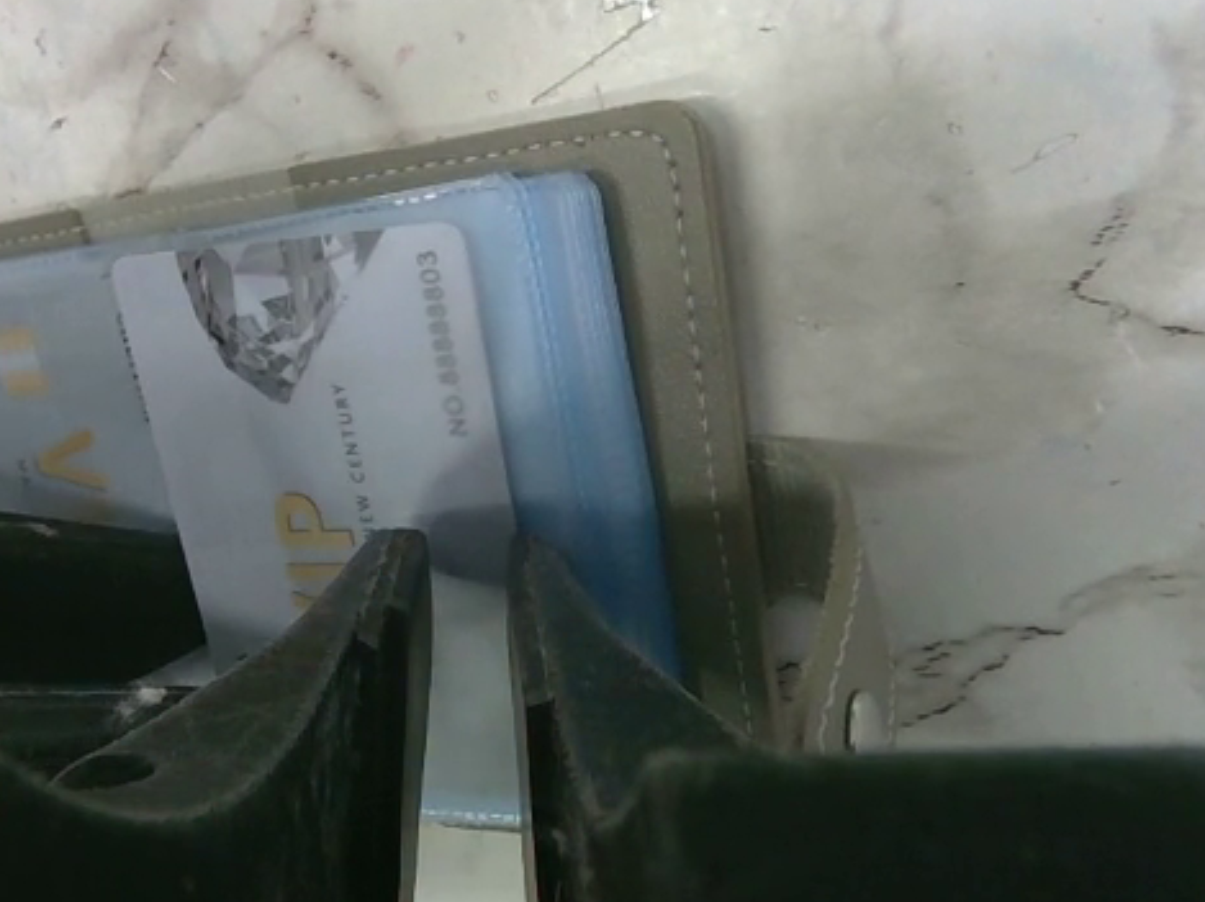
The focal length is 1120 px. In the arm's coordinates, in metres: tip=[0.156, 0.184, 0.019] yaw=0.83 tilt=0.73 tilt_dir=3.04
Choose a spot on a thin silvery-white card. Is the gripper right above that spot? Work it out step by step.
Thin silvery-white card: at (307, 345)
Where the gripper would land: (477, 553)
Gap right in the picture ≈ -0.025 m
Gap up in the picture ≈ 0.027 m
Picture right, in the arm's axes = (cos(yaw), sin(yaw)) = (cos(0.83), sin(0.83)) = (0.675, 0.738)
Picture up, in the arm's axes = (-sin(yaw), cos(yaw)) = (-0.738, 0.675)
Move = gap right * picture right + gap up * picture up = -0.025 * (0.675, 0.738) + 0.027 * (-0.738, 0.675) = (-0.037, 0.000) m
New position = tip + move = (0.156, 0.184) + (-0.037, 0.000) = (0.119, 0.184) m
Length of the move = sqrt((-0.037)^2 + 0.000^2) = 0.037 m
Lined up (within 0.02 m)? 0.037 >= 0.02, so no
